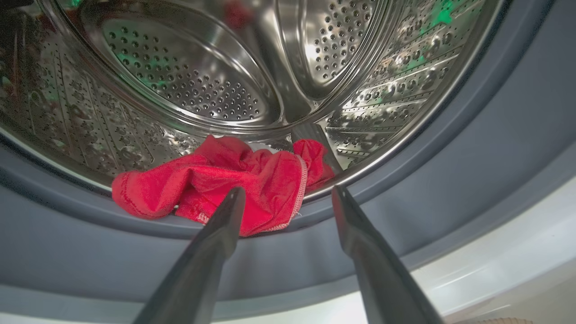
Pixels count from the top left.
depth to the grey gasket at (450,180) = 13.3 cm
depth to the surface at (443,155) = 14.0 cm
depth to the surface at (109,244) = 14.9 cm
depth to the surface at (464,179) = 12.6 cm
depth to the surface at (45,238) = 12.3 cm
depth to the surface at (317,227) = 18.3 cm
